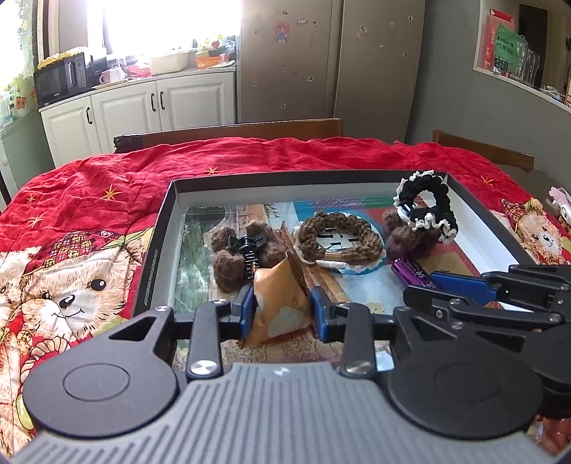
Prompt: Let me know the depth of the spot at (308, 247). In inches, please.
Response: 8.0 in

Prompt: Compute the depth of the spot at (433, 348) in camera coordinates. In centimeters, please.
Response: 6.2 cm

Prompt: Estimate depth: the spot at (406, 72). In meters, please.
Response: 1.098 m

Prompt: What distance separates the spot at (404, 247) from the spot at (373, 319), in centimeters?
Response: 13.0 cm

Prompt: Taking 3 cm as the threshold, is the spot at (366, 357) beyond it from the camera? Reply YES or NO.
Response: YES

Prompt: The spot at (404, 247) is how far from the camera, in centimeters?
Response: 20.3 cm

